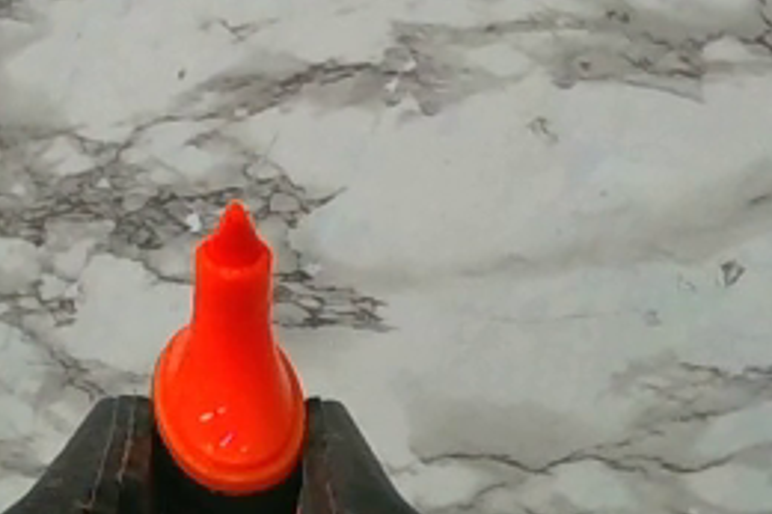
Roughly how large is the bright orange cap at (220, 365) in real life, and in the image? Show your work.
Real size ≈ 2.6 cm
Edges: (196, 254), (248, 492)
Size in the image = √((248 − 196)² + (492 − 254)²) = 244 px
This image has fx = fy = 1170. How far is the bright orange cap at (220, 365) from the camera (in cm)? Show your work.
Distance from the camera = focal length × real size ÷ size in the image = 1170 × 2.6 ÷ 244 = 12.5 cm
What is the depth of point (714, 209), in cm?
34.3
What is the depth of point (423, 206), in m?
0.387
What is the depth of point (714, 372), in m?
0.321
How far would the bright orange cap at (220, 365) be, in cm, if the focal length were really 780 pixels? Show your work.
Distance from the camera = focal length × real size ÷ size in the image = 780 × 2.6 ÷ 244 = 8.3 cm
